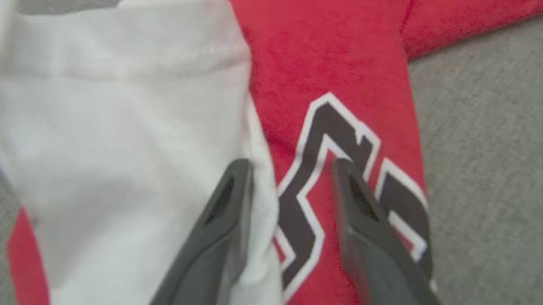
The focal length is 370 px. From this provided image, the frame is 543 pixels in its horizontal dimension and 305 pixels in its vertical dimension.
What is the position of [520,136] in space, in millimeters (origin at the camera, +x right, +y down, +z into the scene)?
(72, -5, 99)

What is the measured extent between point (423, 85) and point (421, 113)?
1.1 cm

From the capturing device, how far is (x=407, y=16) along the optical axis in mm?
112

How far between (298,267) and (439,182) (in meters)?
0.04

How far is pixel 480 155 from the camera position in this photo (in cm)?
9.8

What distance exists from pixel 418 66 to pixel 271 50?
4.8 cm

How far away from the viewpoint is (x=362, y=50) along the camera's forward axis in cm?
10.8

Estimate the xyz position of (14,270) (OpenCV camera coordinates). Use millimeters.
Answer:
(-69, 32, 102)

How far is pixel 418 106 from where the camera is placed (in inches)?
4.24

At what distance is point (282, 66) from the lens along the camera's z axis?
112mm

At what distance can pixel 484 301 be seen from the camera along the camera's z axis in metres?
0.08

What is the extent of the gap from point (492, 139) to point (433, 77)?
2.6 centimetres

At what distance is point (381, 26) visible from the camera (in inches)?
4.30

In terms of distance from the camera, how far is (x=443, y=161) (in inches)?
3.90

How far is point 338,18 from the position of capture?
0.362 feet

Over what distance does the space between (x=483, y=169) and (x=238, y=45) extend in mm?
81

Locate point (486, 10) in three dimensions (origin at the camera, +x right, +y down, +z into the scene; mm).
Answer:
(69, -46, 110)
